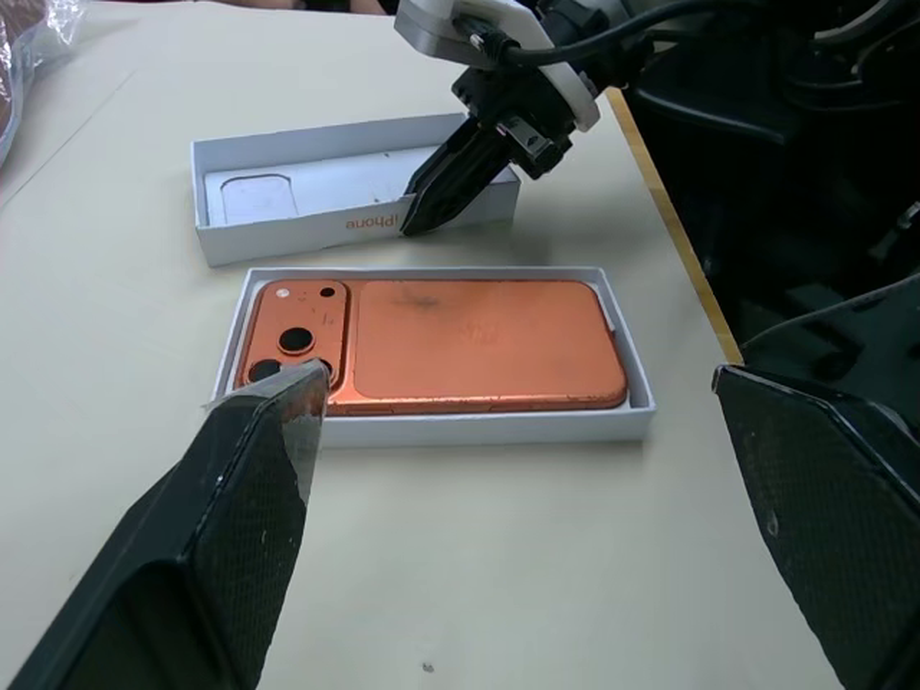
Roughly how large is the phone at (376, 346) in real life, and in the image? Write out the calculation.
True size ≈ 16.1 cm
Opposite edges: (243, 346), (616, 348)
Size in pixels = √((616 − 243)² + (348 − 346)²) = 373 px
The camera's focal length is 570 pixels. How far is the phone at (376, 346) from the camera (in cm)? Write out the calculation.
Depth = focal length × true size / size in pixels = 570 × 16.1 / 373 = 24.6 cm
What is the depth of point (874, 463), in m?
0.064
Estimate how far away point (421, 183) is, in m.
0.311
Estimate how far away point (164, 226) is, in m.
0.316
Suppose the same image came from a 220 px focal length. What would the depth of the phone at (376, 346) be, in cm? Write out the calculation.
Depth = focal length × true size / size in pixels = 220 × 16.1 / 373 = 9.5 cm
